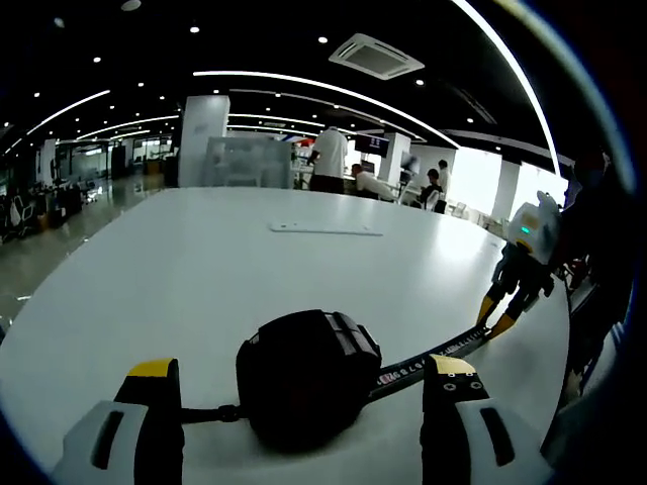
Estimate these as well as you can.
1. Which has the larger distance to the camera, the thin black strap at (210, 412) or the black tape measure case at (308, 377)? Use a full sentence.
Between the thin black strap at (210, 412) and the black tape measure case at (308, 377), the object deeper in the scene is the thin black strap.
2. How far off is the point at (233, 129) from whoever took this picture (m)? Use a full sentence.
In camera coordinates, the point at (233, 129) has a depth of 5.136 metres.
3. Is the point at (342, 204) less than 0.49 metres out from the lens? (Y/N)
N
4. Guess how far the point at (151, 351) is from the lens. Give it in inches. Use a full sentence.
From where the picture was taken, the point at (151, 351) is about 5.5 inches away.
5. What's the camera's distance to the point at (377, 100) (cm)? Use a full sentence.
Relative to the camera, the point at (377, 100) sits at a depth of 352.8 centimetres.
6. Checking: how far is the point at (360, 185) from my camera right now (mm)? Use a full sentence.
The point at (360, 185) appears at a camera distance of 3528 millimetres.
